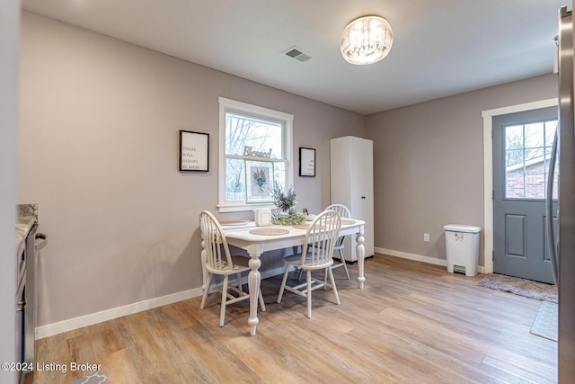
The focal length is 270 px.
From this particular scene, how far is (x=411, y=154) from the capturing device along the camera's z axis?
4.21 meters

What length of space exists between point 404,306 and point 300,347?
1.19 meters

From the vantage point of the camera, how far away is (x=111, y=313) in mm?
2279

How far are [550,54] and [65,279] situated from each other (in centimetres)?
472

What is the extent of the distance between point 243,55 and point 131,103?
111cm

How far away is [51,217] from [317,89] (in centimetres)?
304

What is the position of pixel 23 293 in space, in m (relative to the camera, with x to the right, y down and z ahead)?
(-1.43, 0.55, 1.48)

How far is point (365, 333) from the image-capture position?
2059 millimetres

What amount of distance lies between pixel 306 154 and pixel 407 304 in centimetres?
220

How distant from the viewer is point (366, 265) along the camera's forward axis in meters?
3.83

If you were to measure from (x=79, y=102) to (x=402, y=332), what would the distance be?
3.08 metres

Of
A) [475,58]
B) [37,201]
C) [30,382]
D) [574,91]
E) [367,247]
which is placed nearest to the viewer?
[574,91]

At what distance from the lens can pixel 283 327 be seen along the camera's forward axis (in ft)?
7.04

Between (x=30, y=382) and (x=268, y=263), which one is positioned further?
(x=268, y=263)

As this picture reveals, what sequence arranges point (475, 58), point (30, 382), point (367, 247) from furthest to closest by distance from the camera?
point (367, 247) → point (475, 58) → point (30, 382)

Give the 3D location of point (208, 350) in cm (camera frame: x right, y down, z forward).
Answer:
(-53, 107, 185)

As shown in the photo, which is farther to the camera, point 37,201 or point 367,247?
point 367,247

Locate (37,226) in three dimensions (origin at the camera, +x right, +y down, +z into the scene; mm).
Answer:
(-1682, 230, 1831)

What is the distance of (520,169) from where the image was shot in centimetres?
326

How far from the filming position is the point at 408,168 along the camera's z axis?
4262 millimetres

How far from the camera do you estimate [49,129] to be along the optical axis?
203cm

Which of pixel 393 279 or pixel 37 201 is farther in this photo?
pixel 393 279

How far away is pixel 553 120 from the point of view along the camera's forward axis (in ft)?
9.90
